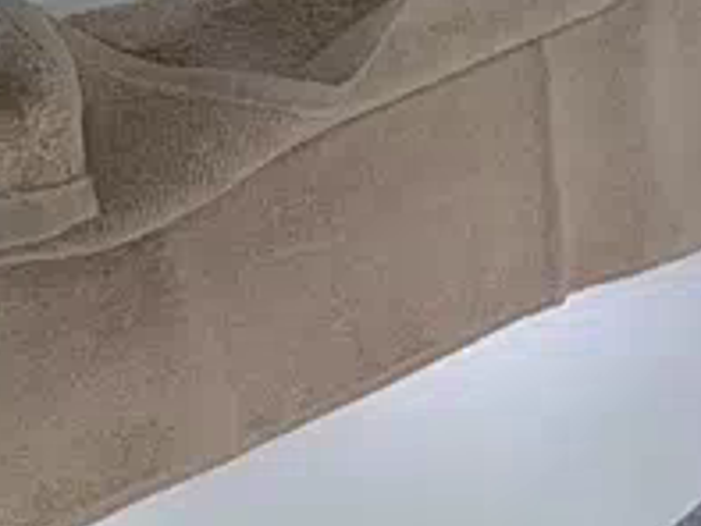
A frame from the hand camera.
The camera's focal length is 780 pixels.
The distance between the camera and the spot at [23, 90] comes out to 0.227m.
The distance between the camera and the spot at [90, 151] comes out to 0.262m.
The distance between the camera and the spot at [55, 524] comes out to 0.293m.
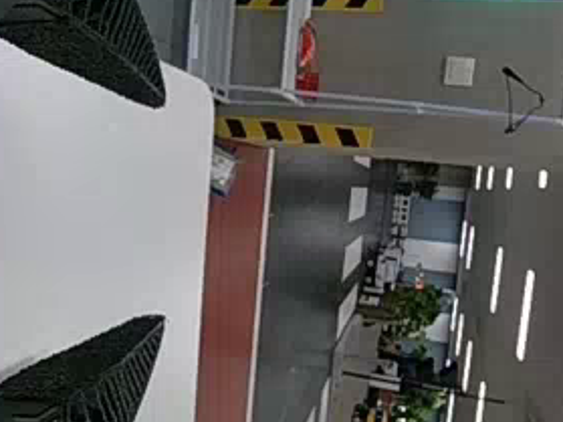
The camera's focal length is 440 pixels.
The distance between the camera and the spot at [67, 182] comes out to 0.342m.
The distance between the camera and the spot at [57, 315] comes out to 0.346m.
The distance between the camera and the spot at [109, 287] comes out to 0.398m.
